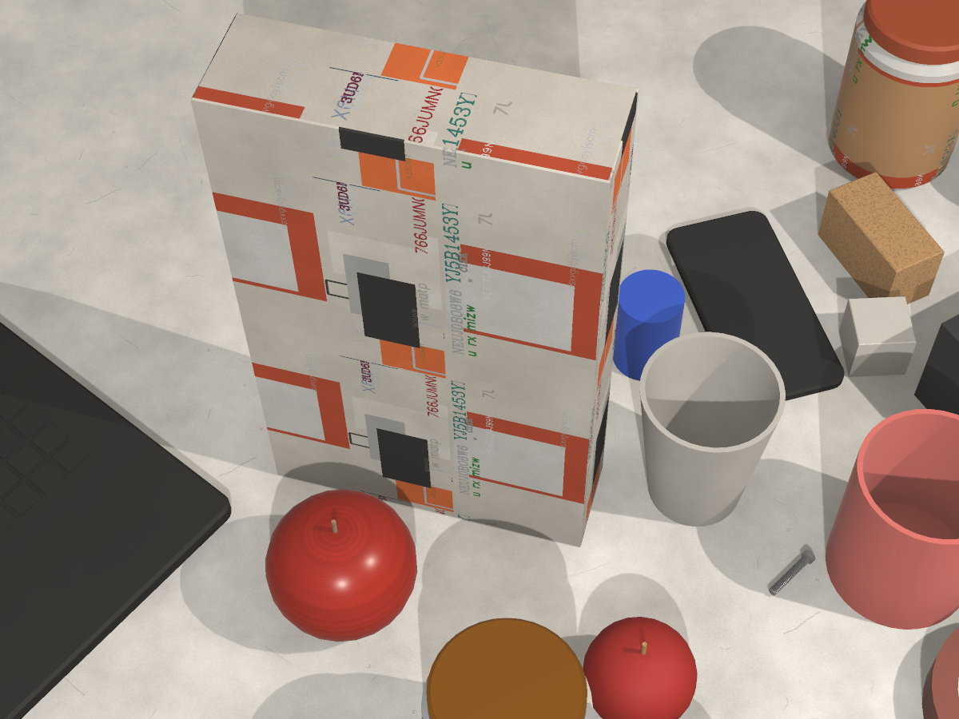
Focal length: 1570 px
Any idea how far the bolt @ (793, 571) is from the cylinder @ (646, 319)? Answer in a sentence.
They're about 6.7 inches apart.
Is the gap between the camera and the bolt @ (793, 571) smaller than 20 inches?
No
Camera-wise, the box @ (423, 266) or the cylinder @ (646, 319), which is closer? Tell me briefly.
the box
